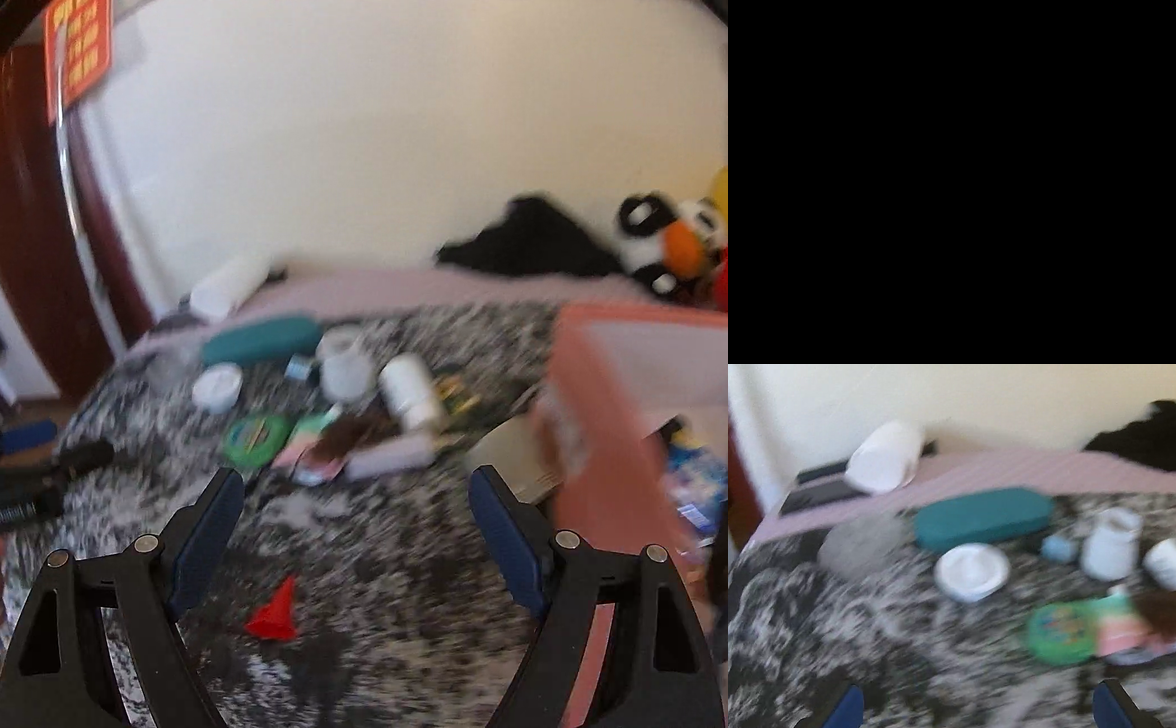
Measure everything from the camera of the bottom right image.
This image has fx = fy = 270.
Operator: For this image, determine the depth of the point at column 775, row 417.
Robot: Roughly 0.523 metres
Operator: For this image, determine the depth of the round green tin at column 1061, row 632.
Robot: Roughly 0.215 metres
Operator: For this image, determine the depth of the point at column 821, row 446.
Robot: Roughly 0.587 metres
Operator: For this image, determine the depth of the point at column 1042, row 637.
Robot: Roughly 0.218 metres
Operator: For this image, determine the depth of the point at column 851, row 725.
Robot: Roughly 0.083 metres
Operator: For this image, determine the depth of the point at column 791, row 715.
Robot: Roughly 0.193 metres
